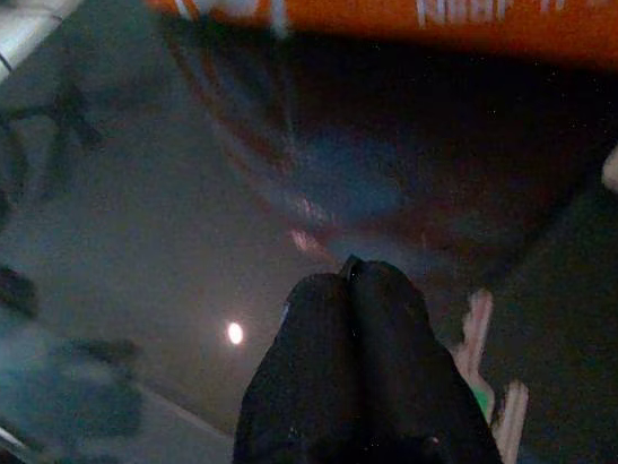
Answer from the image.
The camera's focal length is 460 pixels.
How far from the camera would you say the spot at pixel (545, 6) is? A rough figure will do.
That's 0.16 meters.

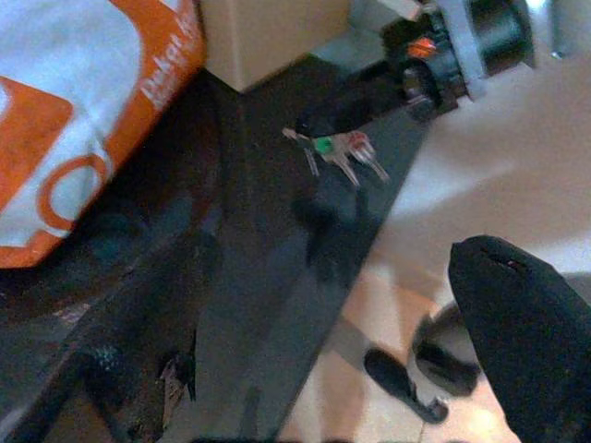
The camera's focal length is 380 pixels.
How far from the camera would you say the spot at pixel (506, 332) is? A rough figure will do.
That's 0.08 meters.

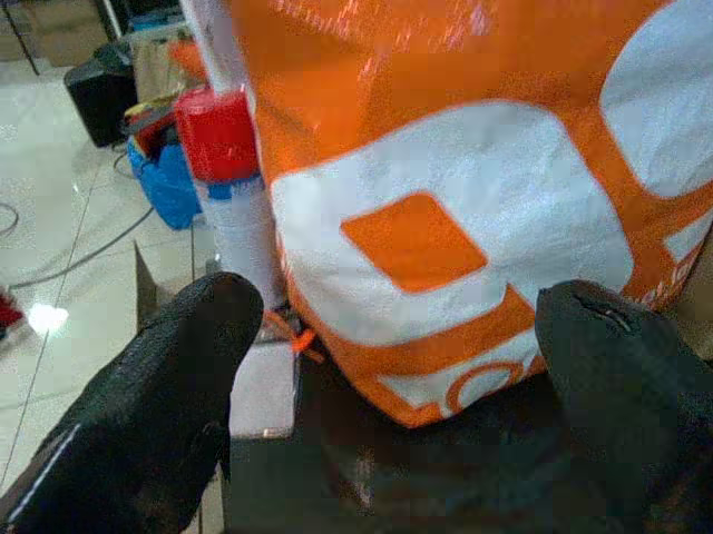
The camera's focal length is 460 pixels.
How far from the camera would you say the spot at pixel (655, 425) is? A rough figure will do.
That's 0.06 meters.

